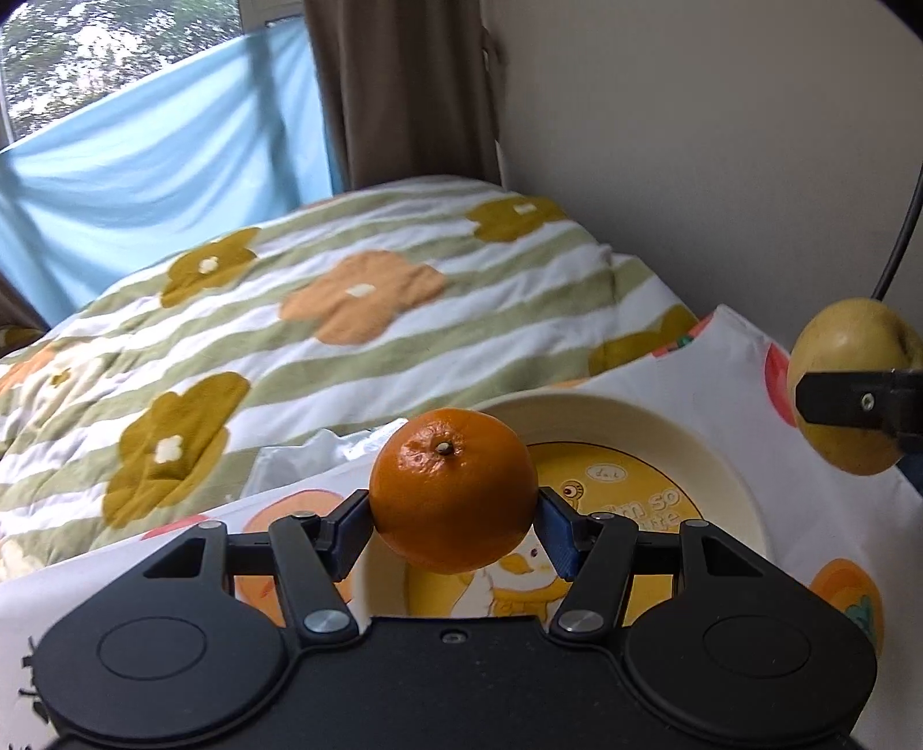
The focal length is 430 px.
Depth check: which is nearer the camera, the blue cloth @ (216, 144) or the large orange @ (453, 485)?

The large orange.

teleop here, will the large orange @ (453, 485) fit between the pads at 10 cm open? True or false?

True.

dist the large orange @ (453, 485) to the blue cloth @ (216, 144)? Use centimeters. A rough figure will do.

143 cm.

